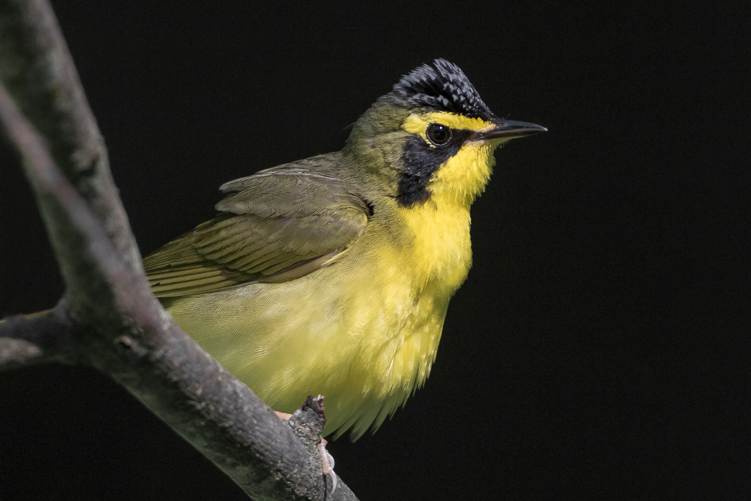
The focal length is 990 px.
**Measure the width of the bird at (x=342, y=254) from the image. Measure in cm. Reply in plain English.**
5.4 cm

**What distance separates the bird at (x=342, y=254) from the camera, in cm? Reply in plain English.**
About 20.9 cm from the camera.

